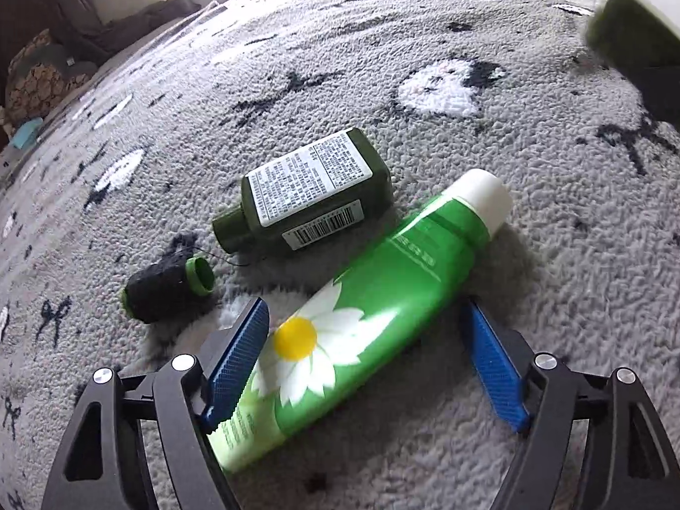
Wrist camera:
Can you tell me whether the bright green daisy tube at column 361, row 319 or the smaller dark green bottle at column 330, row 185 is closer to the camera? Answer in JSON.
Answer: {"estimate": "bright green daisy tube"}
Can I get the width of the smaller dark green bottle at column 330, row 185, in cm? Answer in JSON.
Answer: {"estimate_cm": 4.2}
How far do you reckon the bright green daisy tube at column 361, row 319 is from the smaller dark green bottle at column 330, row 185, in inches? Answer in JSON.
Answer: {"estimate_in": 2.2}
